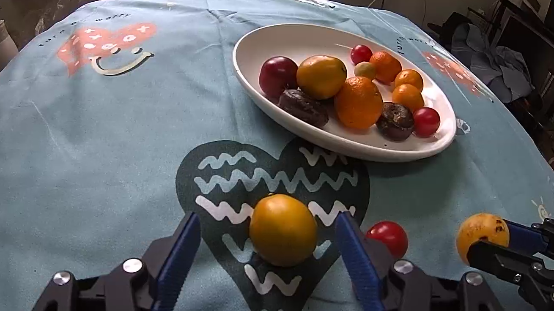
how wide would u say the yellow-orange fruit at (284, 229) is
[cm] It measures about 4 cm.
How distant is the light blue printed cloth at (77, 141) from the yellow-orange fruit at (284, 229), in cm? approx 18 cm
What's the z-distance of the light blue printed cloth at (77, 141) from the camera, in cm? 17 cm, roughly.
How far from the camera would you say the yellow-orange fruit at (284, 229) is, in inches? Roughly 5 in.
